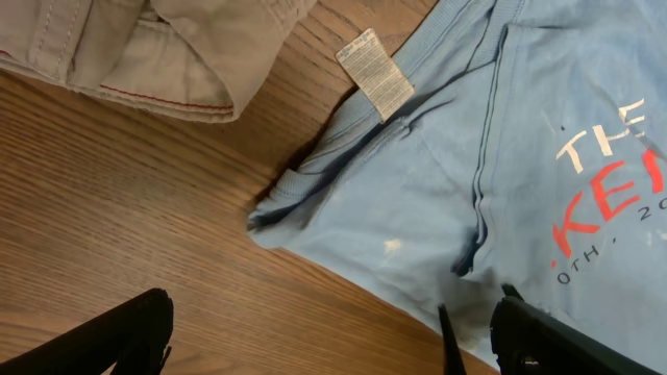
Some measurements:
- How far to go forward till I'm level with the fabric @ (x=168, y=56)?
[1] 116 millimeters [2] 75 millimeters
- [2]
- Left of the end effector or right of it, where's the fabric @ (x=168, y=56)?
[1] right [2] left
- [2]
- Is the lettering @ (x=600, y=193) leftwards compared to the claw?
[1] No [2] Yes
- [1]
- Operator here: in the gripper camera, should I jog up or down to aim at the fabric @ (x=168, y=56)?
[1] down [2] up
- [2]
- Range to the lettering @ (x=600, y=193)?
[1] 552 millimeters [2] 275 millimeters
- [2]
